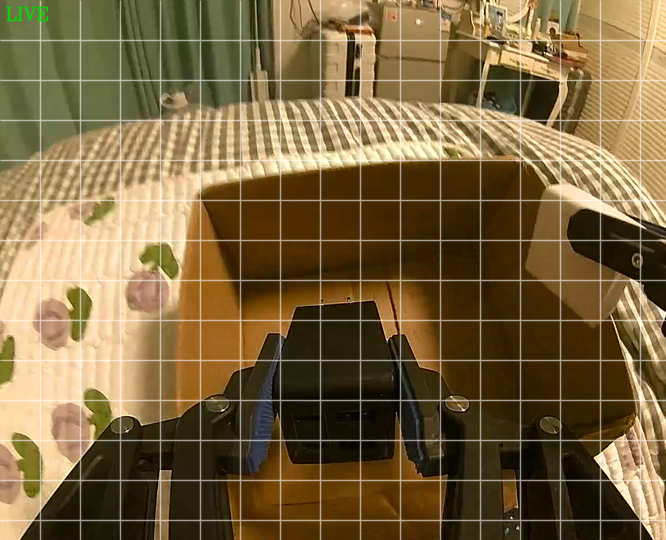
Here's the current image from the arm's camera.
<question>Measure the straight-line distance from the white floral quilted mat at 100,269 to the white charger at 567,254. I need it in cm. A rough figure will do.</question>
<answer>33</answer>
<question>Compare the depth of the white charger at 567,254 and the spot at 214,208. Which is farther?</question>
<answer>spot at 214,208</answer>
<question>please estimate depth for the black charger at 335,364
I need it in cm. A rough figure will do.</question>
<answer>10</answer>
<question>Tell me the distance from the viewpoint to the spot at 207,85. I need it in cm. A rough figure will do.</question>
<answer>162</answer>
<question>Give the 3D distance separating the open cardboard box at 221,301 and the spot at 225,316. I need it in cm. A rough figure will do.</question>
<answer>1</answer>
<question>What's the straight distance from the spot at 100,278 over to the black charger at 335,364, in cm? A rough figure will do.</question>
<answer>25</answer>
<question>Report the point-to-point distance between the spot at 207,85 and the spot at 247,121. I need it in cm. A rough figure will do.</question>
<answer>168</answer>
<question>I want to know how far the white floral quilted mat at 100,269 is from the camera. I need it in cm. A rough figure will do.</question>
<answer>24</answer>
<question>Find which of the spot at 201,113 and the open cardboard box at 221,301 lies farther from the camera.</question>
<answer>spot at 201,113</answer>
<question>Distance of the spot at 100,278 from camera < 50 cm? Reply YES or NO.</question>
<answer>YES.</answer>
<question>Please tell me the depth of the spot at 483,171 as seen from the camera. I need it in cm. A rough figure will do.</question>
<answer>18</answer>
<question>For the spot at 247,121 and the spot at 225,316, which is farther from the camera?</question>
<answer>spot at 247,121</answer>
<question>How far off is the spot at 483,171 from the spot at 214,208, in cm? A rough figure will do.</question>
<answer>17</answer>
